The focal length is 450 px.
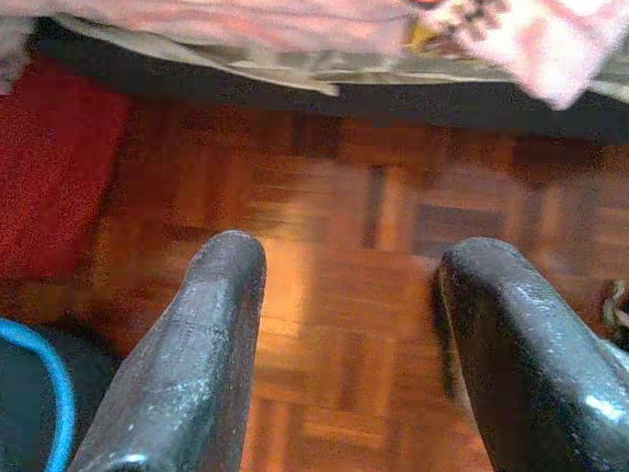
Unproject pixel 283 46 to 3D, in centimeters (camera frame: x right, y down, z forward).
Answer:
(-2.4, -14.7, 33.9)

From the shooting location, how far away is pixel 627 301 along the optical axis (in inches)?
24.29

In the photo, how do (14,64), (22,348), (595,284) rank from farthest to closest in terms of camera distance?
(595,284) > (22,348) > (14,64)

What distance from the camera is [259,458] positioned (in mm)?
709

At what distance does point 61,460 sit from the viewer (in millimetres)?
514

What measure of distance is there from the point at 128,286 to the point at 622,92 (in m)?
0.749

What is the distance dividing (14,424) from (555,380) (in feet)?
1.939

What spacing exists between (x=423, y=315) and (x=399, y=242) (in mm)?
117

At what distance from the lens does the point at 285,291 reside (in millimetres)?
691

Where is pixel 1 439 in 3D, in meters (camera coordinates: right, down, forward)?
(-0.330, 0.215, 0.469)

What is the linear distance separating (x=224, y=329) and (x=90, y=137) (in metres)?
0.735

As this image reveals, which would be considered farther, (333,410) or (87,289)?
(87,289)

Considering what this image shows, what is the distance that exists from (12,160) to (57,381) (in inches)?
11.36

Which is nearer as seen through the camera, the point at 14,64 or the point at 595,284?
the point at 14,64

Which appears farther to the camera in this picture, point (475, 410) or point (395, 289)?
point (395, 289)

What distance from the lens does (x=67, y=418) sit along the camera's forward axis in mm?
538

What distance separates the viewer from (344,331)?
0.678 meters

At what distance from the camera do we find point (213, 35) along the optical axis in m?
0.347

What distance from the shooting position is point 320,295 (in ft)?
2.234

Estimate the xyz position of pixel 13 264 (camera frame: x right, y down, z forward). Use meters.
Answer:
(-0.452, 0.043, 0.665)

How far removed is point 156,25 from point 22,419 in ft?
1.471

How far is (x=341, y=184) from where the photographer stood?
676mm

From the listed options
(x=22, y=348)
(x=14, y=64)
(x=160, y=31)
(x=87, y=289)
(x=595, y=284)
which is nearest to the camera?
(x=160, y=31)
